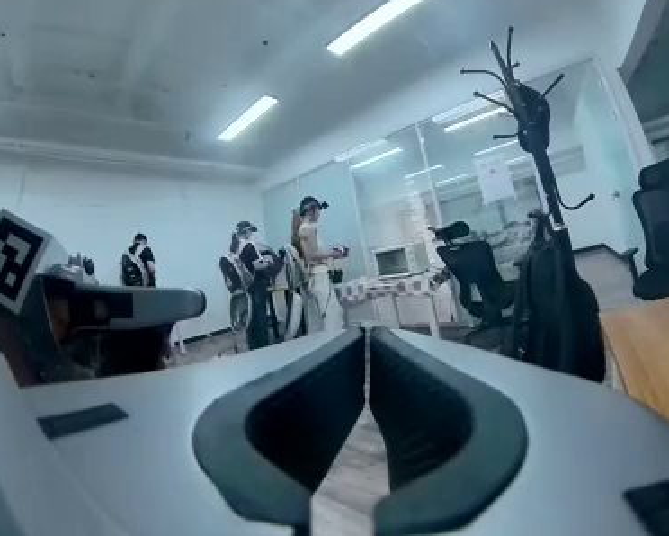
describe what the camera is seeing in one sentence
A wide-angle view past a gripper's dark jaws into a white-walled office, where three people wearing caps and backpack-like gear stand near a table, with office chairs and a coat stand on the right.
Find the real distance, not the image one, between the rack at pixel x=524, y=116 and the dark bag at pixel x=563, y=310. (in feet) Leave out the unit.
2.2
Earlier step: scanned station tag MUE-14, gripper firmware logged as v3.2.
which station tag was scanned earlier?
MUE-14
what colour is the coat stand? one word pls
Black
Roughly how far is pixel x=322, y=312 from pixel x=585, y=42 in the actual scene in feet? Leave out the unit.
11.8
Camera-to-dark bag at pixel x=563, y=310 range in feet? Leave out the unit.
2.1
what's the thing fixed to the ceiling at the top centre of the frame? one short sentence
It's a long strip light.
